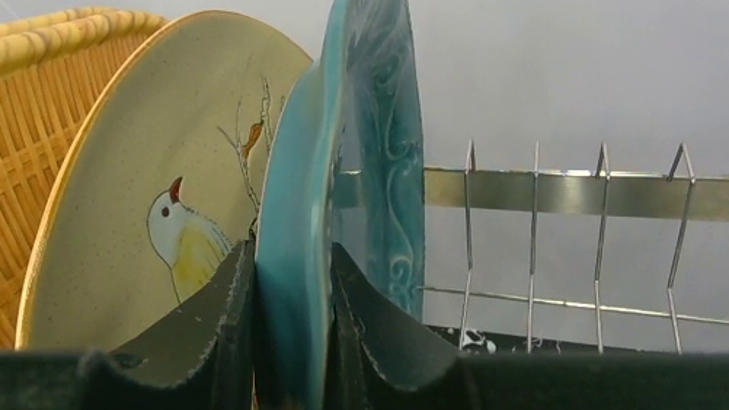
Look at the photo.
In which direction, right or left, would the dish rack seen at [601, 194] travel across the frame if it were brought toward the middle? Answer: left
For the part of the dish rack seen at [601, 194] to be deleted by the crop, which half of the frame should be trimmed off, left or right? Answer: right
